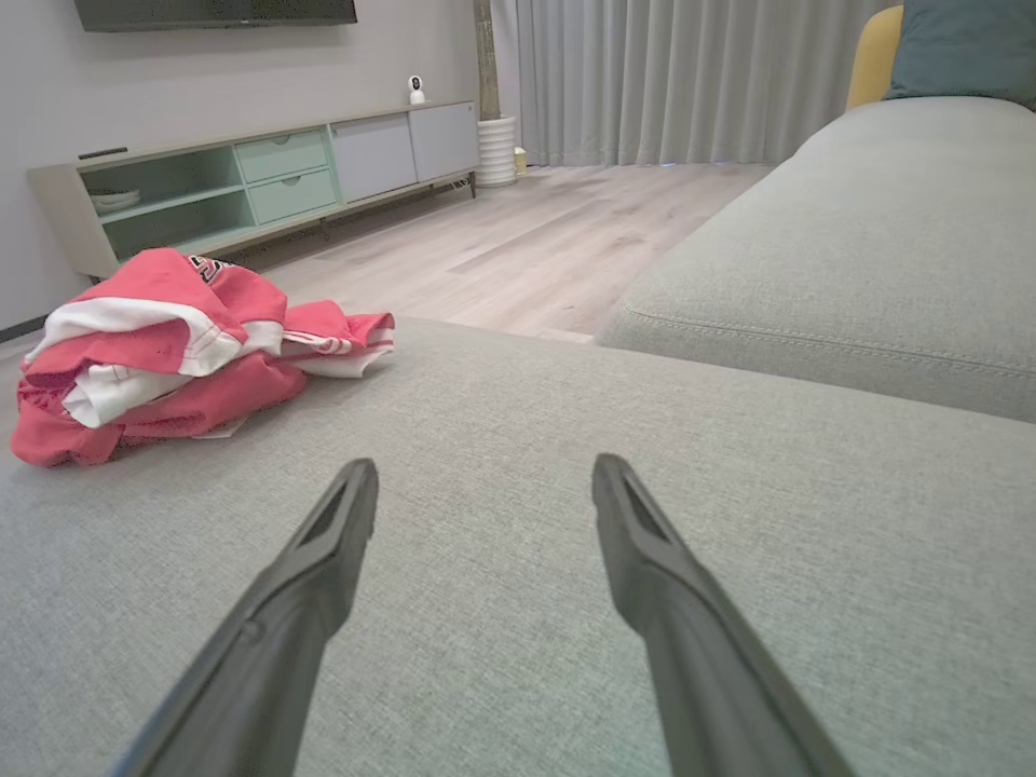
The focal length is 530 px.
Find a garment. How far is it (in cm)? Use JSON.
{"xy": [180, 346], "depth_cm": 28.5}
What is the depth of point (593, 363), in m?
0.357
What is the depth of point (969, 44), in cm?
169.6
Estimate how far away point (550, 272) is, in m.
1.722
